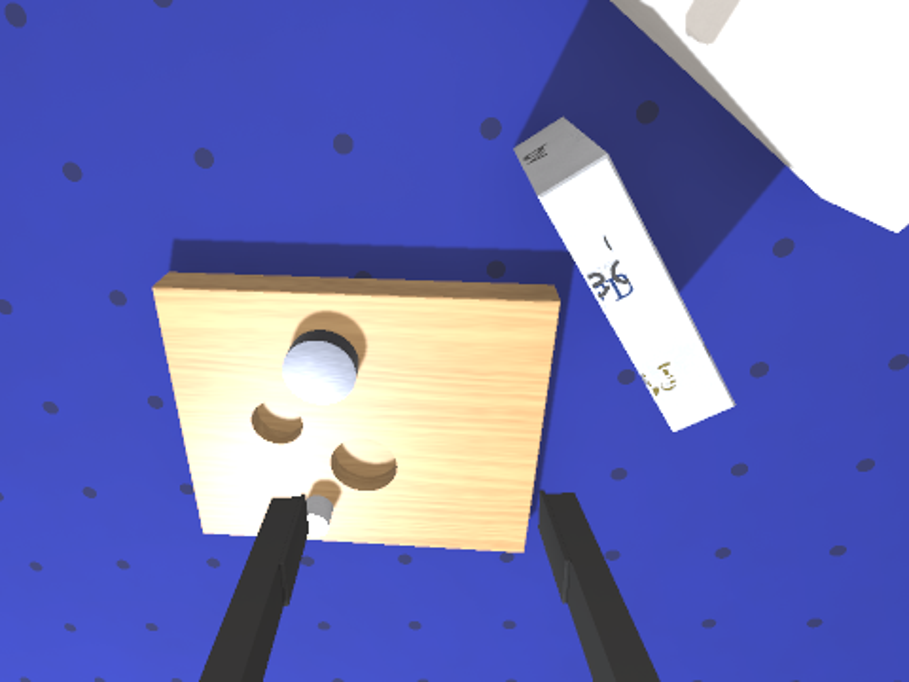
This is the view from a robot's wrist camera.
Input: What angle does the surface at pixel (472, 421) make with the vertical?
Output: 90 degrees.
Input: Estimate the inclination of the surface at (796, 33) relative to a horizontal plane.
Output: 0 degrees.
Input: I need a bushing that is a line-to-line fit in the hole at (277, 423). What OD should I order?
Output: 1.0 inches.
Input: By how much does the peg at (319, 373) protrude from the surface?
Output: 0.4 inches.
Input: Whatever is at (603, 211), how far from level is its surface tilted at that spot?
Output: 0 degrees.
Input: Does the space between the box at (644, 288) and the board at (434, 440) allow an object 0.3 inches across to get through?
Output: Yes.
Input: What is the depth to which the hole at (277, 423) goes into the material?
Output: 0.4 inches.
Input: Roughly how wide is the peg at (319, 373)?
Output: 1.3 inches.
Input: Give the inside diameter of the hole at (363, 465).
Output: 1.3 inches.
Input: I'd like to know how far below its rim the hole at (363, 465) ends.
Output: 0.4 inches.
